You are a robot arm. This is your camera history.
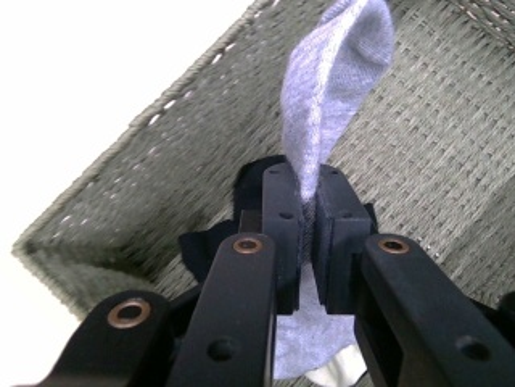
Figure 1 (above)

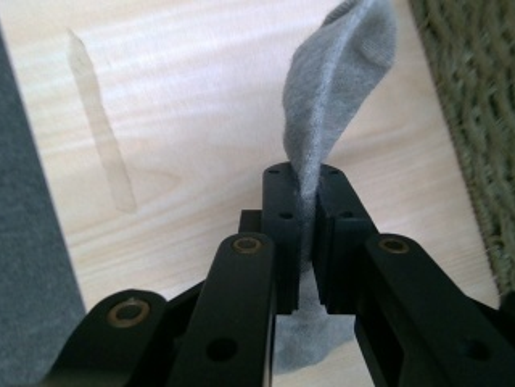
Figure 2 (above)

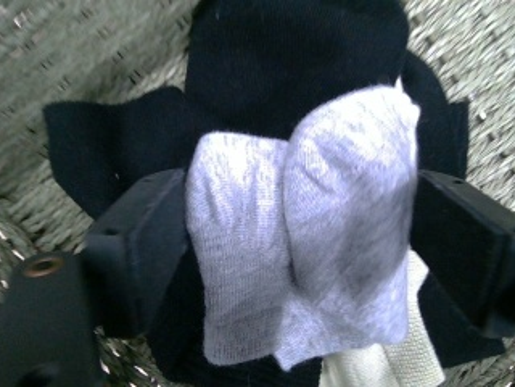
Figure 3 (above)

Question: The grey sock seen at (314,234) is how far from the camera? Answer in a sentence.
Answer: The depth at the grey sock seen at (314,234) is 9.8 centimetres.

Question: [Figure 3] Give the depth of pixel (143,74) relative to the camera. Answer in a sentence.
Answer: The photo places pixel (143,74) at a depth of 14.5 centimetres.

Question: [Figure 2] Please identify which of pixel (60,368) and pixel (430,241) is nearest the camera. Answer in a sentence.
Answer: Of the two, pixel (60,368) and pixel (430,241), the one nearest the camera is pixel (60,368).

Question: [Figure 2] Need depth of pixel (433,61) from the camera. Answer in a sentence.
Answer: Pixel (433,61) lies at roughly 16.7 centimetres from the camera.

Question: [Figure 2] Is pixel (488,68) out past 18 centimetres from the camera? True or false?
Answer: False

